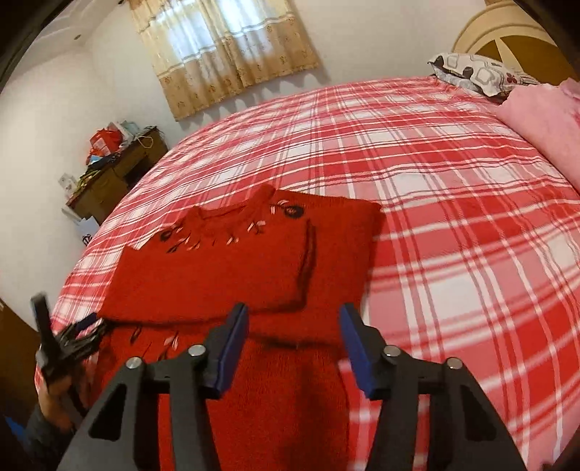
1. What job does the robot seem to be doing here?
Folding a piece of cloth or clothing on a bed.
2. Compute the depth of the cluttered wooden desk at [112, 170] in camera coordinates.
56.8 inches
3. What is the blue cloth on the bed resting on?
The cloth is red, not blue; it's on the plaid bedding.
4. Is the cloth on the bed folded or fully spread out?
The cloth is partly folded, with one section laid over the rest.
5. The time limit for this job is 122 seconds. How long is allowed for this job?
122 seconds.
